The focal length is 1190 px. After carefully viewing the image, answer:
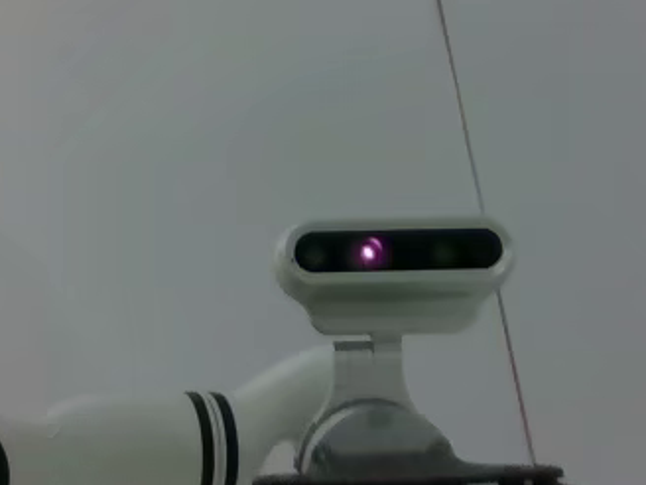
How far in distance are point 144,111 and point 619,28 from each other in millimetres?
322

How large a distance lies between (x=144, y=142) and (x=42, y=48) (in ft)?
0.327

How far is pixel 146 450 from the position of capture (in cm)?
54.5

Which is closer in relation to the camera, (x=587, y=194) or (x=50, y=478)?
(x=50, y=478)

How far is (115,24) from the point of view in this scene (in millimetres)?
826

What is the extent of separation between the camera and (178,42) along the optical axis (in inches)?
32.27

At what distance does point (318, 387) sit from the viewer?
608 mm

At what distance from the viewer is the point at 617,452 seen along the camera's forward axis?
77.3 centimetres

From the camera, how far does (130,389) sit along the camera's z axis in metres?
0.809

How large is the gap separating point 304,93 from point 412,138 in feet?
0.262

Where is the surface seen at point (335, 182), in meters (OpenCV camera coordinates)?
(0.009, -0.040, 0.800)

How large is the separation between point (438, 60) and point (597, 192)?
5.37 inches

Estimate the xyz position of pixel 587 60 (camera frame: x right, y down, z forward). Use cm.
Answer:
(17.3, -11.9, 78.6)

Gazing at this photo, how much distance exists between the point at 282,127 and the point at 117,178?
0.120 metres

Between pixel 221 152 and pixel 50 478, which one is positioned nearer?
pixel 50 478

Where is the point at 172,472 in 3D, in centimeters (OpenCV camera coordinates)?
(-7.0, 10.7, 55.2)

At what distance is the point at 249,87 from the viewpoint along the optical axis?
812 mm

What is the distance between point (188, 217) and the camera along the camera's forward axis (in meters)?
0.812

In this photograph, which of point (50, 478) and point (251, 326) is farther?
point (251, 326)

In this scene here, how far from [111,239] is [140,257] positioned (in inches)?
0.96

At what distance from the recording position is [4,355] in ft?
2.703
